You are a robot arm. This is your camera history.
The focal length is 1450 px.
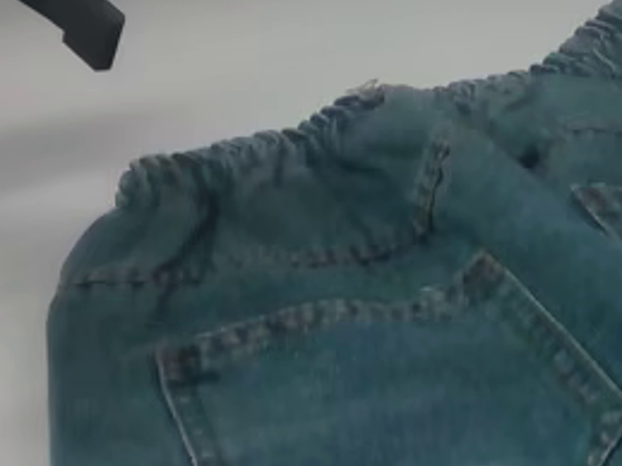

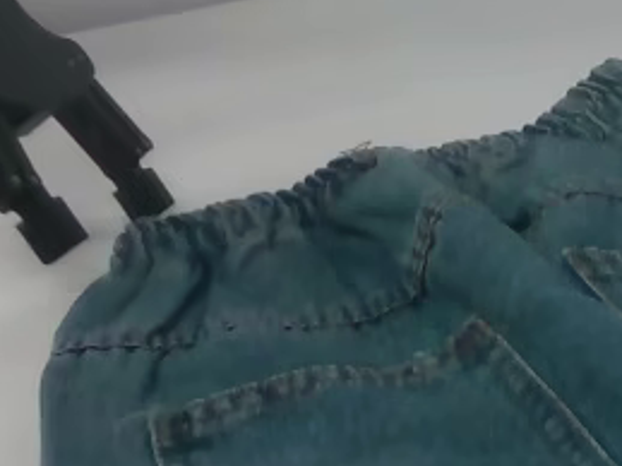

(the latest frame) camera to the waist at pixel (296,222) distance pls 56.0 cm
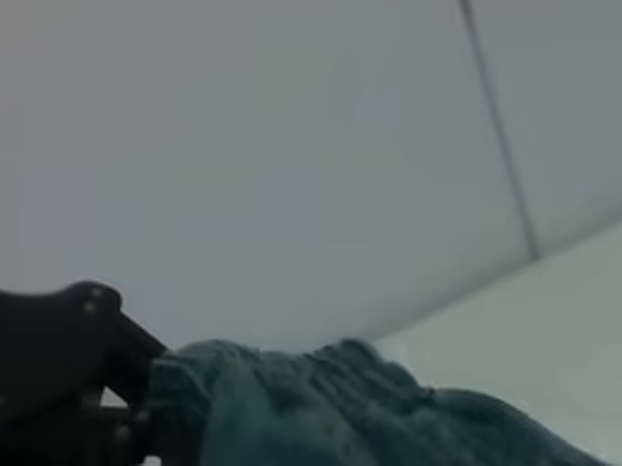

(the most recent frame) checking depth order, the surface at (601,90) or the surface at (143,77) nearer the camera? the surface at (143,77)
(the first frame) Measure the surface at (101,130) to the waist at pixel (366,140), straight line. 15.0 cm
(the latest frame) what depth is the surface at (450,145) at 99.2 cm
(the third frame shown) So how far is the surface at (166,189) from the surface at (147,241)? 3.4 cm
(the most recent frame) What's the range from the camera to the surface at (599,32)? 104.1 cm
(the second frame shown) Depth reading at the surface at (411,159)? 56.1 cm
